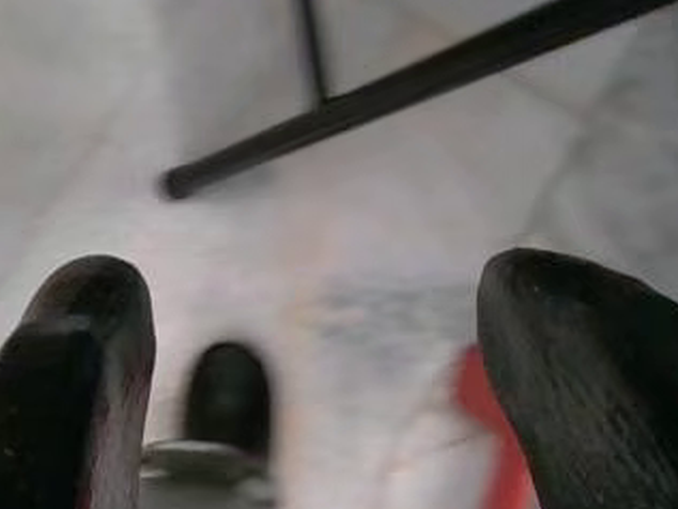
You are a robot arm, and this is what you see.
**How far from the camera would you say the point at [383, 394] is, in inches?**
26.2 inches

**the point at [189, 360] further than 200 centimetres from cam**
no

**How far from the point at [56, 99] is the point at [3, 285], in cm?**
14.8 centimetres

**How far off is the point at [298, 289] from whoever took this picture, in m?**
0.658 metres

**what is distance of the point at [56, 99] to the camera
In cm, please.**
63.6 centimetres

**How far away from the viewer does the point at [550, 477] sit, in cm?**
8.7 centimetres

